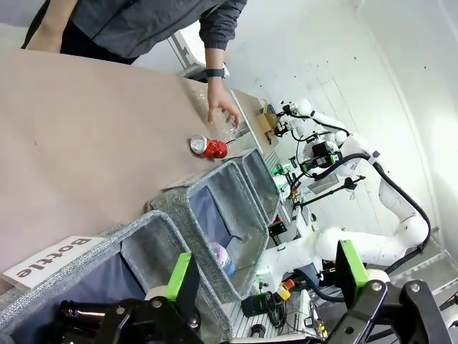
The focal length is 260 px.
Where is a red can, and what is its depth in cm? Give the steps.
Pixel: (202, 146)
Edge pixels: (206, 156), (211, 140)
Size in pixels = √((211 - 206)² + (156 - 140)²) = 17 px
True size ≈ 4.6 cm
Depth = focal length · true size / size in pixels = 260 · 4.6 / 17 = 70.4 cm
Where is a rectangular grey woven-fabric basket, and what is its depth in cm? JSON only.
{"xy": [225, 182], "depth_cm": 66.9}
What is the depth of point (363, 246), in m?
0.74
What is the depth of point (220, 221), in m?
0.65
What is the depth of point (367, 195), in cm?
319.1
